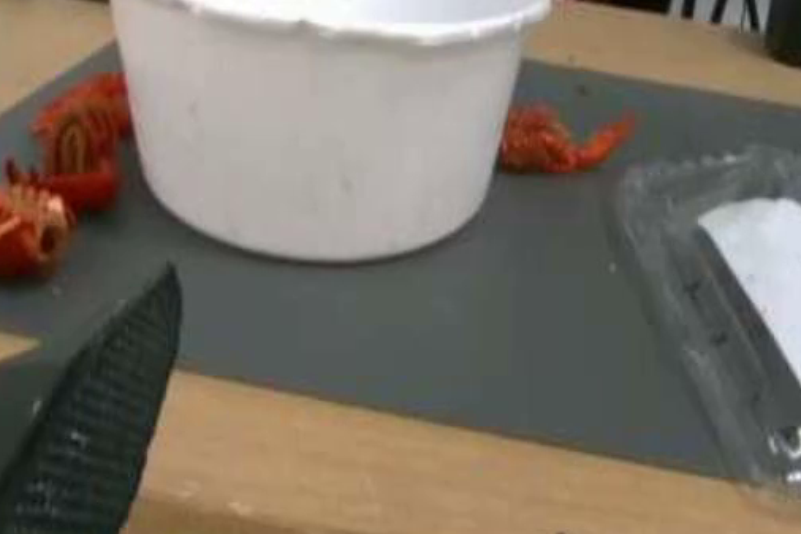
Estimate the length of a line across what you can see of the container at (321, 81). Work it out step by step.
Actual size ≈ 17.4 cm
Edges: (119, 48), (503, 112)
Size in pixels = √((503 - 119)² + (112 - 48)²) = 389 px
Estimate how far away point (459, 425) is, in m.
0.278
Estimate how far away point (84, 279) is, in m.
0.321
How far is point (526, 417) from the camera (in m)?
0.285
